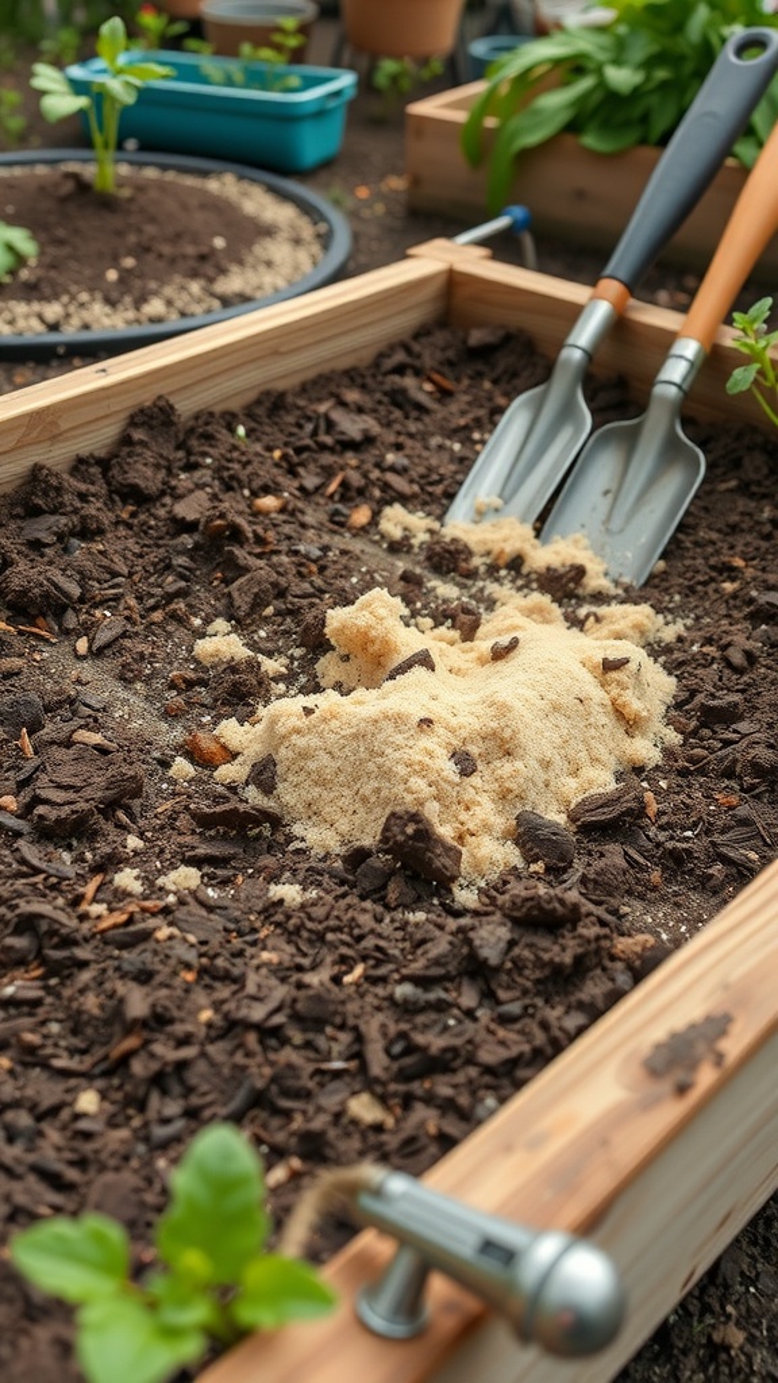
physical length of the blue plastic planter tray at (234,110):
0.33m
